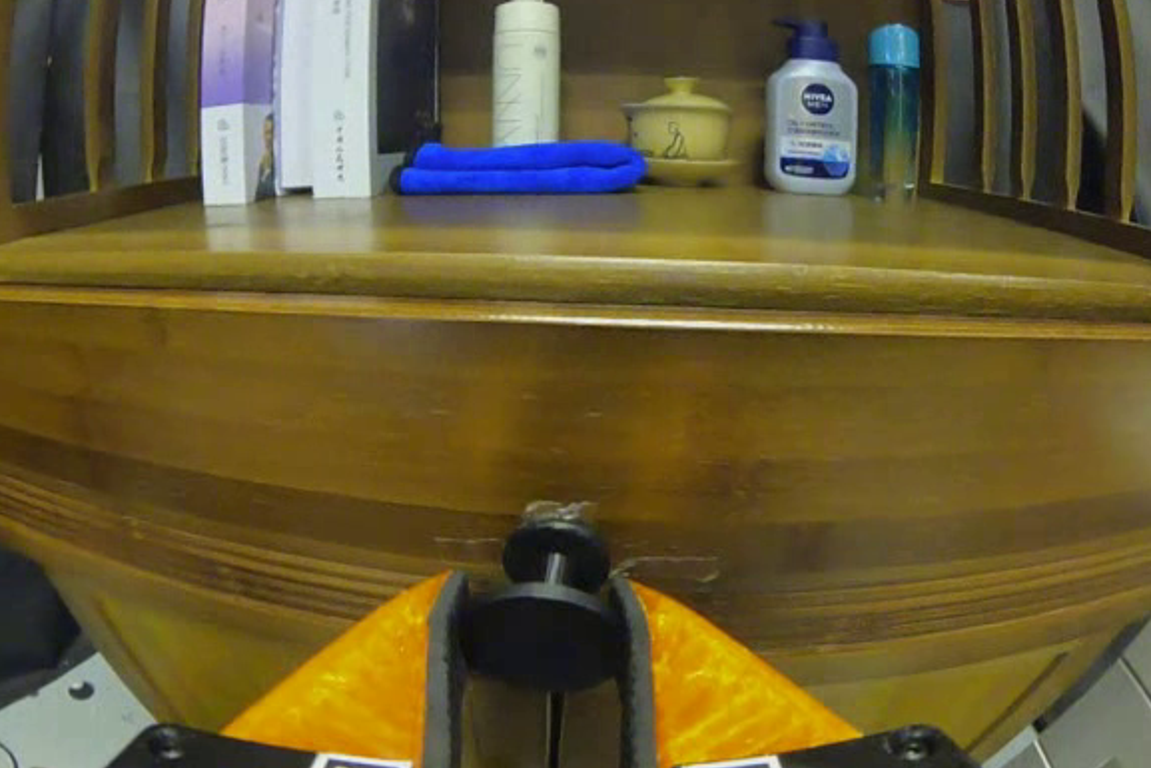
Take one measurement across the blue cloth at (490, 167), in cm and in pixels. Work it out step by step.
True span ~ 13.2 cm
Edges: (401, 169), (643, 166)
Apparent span = sqrt((643 - 401)**2 + (169 - 166)**2) = 242 px
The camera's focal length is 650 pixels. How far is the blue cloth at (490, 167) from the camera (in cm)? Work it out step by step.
Depth = focal length * true span / apparent span = 650 * 13.2 / 242 = 35.5 cm
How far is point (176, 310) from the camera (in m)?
0.167
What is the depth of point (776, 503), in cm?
15.9
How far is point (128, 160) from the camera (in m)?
0.316
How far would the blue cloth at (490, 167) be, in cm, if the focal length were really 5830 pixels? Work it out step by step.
Depth = focal length * true span / apparent span = 5830 * 13.2 / 242 = 318.0 cm
